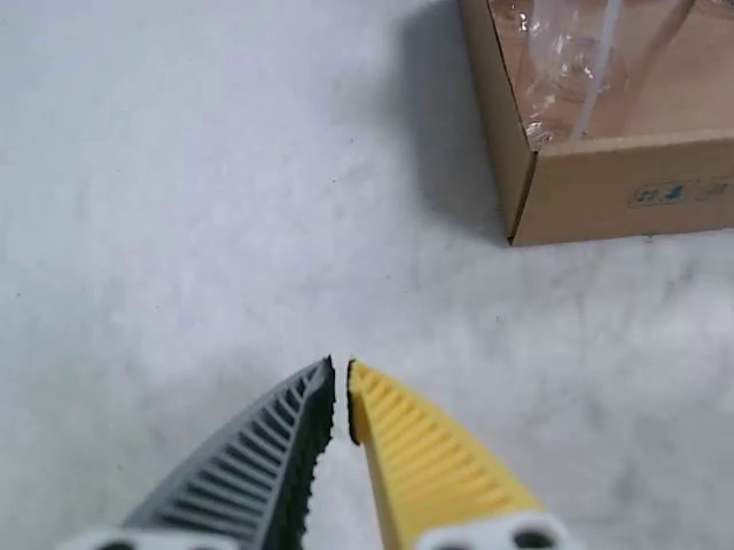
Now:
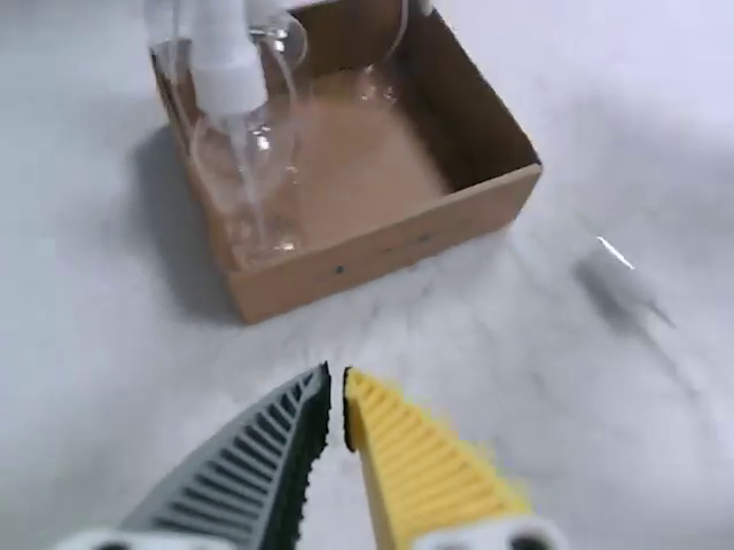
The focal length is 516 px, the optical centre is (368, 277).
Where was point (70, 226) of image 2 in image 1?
[319, 90]
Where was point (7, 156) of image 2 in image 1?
[269, 8]
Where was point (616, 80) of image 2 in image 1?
out of view
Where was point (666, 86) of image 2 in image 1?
out of view
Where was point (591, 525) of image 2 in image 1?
out of view
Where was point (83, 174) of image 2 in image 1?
[344, 40]
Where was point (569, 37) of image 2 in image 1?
out of view
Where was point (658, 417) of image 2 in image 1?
out of view
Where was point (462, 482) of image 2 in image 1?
on the gripper
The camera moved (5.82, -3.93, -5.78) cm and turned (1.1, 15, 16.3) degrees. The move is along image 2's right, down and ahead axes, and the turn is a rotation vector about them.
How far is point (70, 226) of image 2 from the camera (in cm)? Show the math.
Match in image 1: (319, 90)
Lens distortion: small
Corrected for the turn = (319, 90) rotated by (-1.1, -15, -16.3) degrees = (124, 130)
Parallax in y = 130 - 226 = -96 px
Pixels from centre = 130 - 277 = -147 px
Depth = (focal length * move down - pixels from centre * move ahead) / parallax = (516 * (-3.93) - (-147) * (-5.78)) / (-96) = (-2027.88 - 849.66) / (-96) = -2877.54 / (-96) = 30.0 cm
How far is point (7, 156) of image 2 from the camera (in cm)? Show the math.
Match in image 1: (269, 8)
Lens distortion: small
Corrected for the turn = (269, 8) rotated by (-1.1, -15, -16.3) degrees = (40, 54)
Parallax in y = 54 - 156 = -102 px
Pixels from centre = 54 - 277 = -223 px
Depth = (focal length * move down - pixels from centre * move ahead) / parallax = (516 * (-3.93) - (-223) * (-5.78)) / (-102) = (-2027.88 - 1288.94) / (-102) = -3316.82 / (-102) = 32.5 cm
